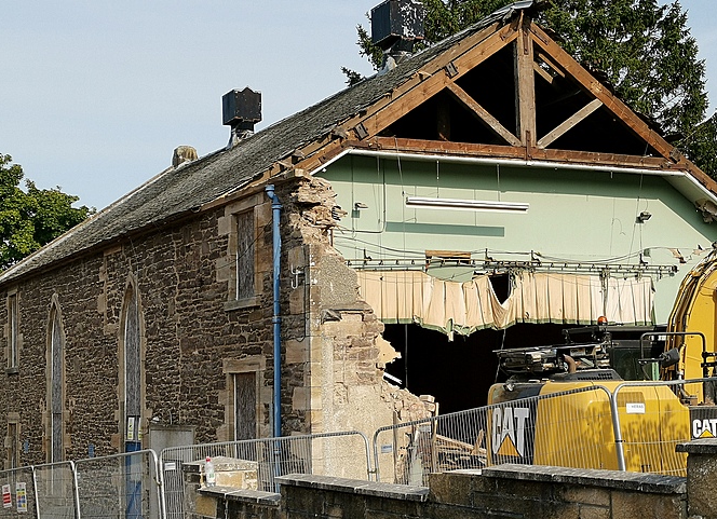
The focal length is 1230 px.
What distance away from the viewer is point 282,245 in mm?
18997

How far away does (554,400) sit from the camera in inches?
432

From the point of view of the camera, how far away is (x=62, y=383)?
95.9ft

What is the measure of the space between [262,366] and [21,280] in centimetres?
1531

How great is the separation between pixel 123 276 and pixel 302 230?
25.2 feet

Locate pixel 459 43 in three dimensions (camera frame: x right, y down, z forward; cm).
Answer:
(181, -386, 2201)

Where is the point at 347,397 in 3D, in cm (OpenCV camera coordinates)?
(-17, 207, 1831)

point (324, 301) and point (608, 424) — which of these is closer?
point (608, 424)

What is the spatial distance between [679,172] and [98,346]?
12713mm

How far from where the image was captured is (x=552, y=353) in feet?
43.3

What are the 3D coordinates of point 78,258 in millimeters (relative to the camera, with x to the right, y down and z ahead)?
(-6320, -22, 27875)

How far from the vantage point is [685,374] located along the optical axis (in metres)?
12.4

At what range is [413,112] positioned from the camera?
78.7ft

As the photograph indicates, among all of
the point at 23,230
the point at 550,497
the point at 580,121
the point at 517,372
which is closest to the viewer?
the point at 550,497

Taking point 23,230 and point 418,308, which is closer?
point 418,308

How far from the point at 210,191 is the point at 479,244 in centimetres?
512

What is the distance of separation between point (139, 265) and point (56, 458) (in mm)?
7548

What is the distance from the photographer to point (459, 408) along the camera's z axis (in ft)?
89.8

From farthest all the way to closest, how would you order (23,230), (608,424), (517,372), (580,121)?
1. (23,230)
2. (580,121)
3. (517,372)
4. (608,424)

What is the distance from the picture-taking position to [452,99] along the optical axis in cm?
2371

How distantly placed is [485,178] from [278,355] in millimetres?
6483

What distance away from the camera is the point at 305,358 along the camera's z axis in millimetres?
18247

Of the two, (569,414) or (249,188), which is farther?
(249,188)
